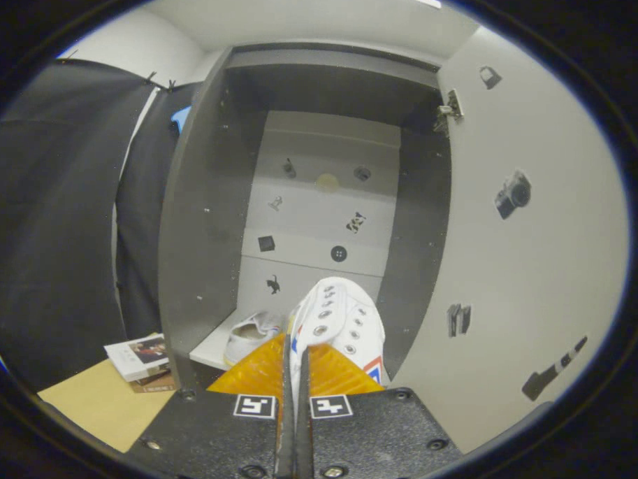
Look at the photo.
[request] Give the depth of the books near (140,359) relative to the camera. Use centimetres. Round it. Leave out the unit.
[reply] 39
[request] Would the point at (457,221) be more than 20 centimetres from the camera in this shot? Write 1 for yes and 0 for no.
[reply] 1
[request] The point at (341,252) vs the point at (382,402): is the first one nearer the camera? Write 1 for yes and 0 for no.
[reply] 0
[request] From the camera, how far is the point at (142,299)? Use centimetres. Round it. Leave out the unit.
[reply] 72
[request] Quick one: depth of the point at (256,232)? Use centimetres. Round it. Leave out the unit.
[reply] 53
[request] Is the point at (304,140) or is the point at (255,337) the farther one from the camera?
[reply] point at (304,140)
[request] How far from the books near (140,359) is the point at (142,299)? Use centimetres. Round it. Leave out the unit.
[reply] 43
